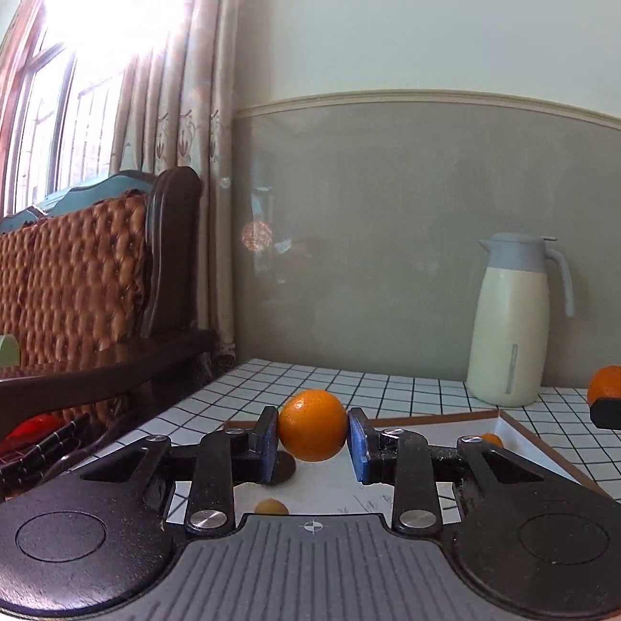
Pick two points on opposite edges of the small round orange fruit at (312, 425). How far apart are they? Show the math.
Physical size ≈ 2.9 cm
Endpoints: (312, 389), (312, 461)
Apparent size = 461 − 389 = 72 px
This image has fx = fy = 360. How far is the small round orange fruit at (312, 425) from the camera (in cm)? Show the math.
Depth = focal length × physical size ÷ apparent size = 360 × 2.9 ÷ 72 = 14.5 cm
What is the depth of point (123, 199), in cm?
63.2
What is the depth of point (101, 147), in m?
0.991
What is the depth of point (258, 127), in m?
0.687
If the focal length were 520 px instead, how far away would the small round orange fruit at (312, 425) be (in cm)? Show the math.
Depth = focal length × physical size ÷ apparent size = 520 × 2.9 ÷ 72 = 20.9 cm
